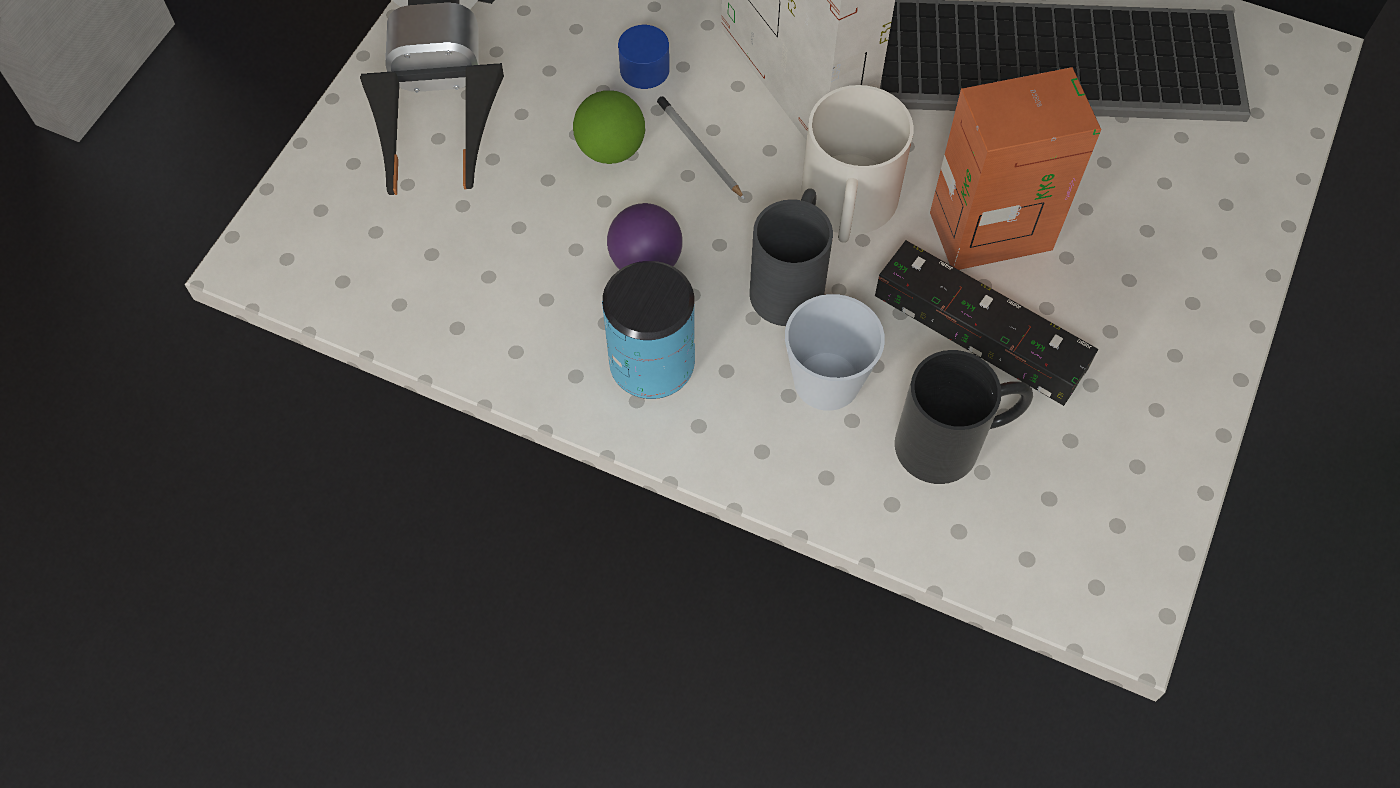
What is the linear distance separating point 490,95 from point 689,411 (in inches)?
12.27

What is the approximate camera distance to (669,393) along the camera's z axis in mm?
1204

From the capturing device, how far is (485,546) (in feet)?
7.075

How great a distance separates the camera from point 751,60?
4.491 feet

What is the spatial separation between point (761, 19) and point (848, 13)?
0.160m

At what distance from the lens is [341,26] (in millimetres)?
2633

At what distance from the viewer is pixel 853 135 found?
130.0cm

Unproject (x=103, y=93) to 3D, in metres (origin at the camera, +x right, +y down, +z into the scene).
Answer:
(-1.062, -0.535, 2.517)

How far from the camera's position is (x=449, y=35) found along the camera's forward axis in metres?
1.181

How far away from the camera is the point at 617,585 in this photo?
212.8cm

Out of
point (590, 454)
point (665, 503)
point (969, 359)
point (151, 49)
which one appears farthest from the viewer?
point (151, 49)

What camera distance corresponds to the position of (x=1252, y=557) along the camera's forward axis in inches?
84.62

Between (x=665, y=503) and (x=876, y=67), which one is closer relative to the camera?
(x=876, y=67)

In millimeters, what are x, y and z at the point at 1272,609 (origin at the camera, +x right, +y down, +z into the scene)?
(855, 322, 2111)

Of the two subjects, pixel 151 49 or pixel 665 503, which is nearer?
pixel 665 503

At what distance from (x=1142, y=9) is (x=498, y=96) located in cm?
63.8

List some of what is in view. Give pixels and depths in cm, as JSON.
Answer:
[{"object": "cup", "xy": [832, 349], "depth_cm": 122.2}, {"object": "ball", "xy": [609, 127], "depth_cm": 127.1}]

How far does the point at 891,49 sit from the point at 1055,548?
0.519 metres
